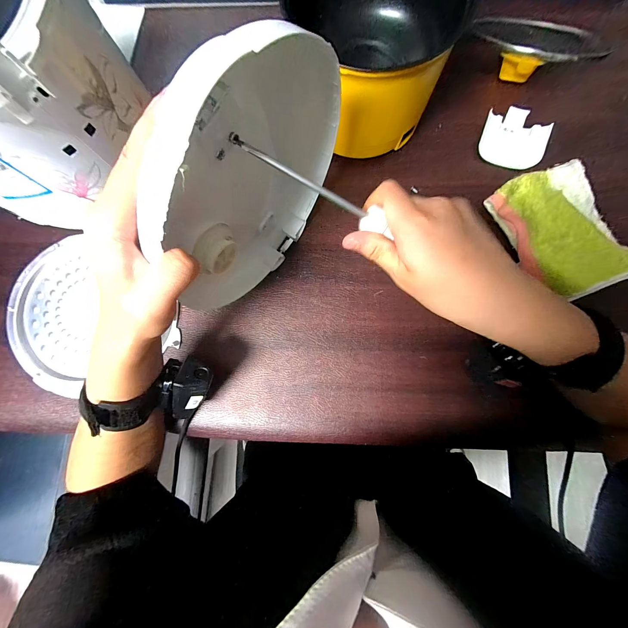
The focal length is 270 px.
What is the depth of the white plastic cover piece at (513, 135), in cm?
33.9
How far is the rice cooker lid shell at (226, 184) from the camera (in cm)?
22.5
